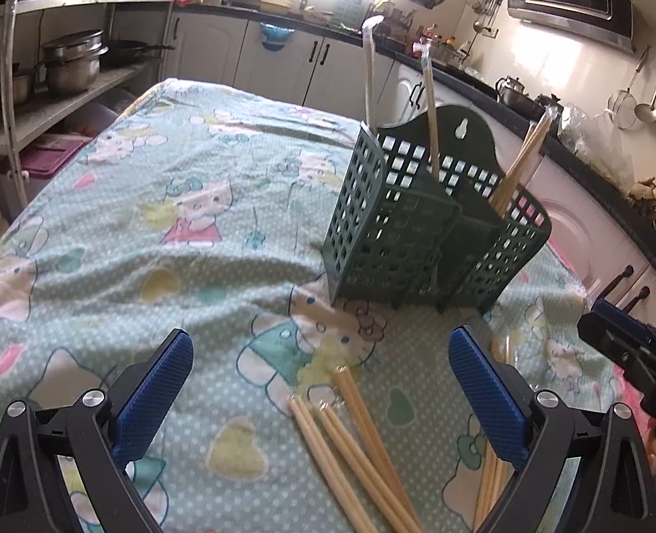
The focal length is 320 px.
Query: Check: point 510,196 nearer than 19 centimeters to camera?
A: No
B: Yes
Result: A
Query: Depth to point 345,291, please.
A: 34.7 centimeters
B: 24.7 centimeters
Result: B
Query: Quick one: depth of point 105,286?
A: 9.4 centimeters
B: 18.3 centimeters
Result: B
